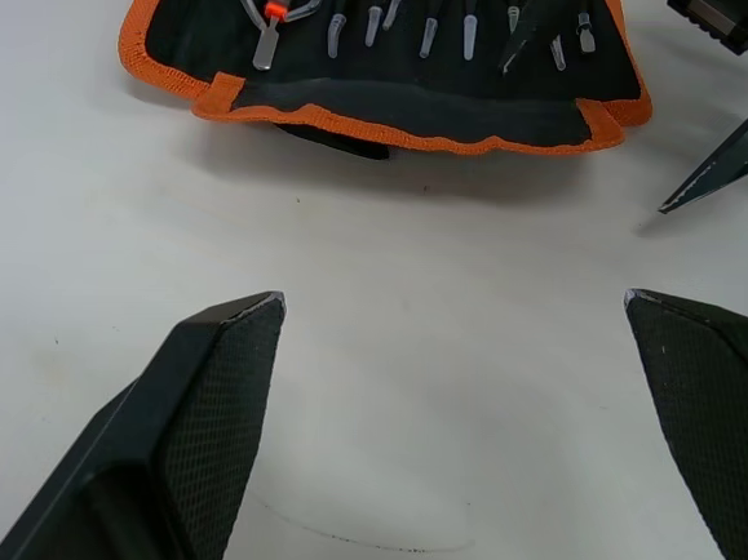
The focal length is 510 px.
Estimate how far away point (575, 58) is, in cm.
22.3
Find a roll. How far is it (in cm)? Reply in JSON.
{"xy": [389, 65], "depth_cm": 21.3}
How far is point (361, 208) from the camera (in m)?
0.186
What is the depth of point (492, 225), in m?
0.186
